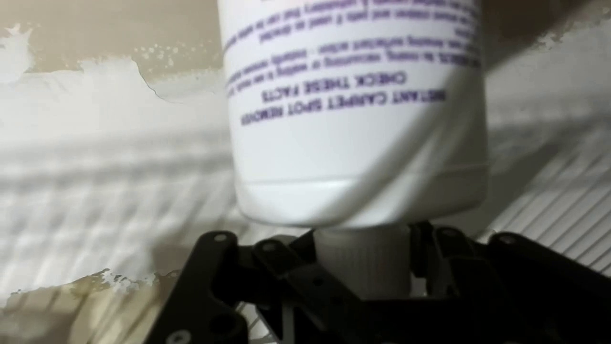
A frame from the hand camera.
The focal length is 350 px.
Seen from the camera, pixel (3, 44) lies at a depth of 0.324 metres.
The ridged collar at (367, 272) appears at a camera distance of 0.125 metres.
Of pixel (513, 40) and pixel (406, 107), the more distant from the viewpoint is pixel (513, 40).
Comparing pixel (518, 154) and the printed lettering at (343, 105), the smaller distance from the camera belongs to the printed lettering at (343, 105).
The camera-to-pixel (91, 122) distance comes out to 0.334 metres.
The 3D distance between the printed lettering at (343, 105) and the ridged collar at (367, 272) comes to 0.061 metres.
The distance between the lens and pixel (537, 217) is 0.370 metres.
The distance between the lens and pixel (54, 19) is 0.327 metres.
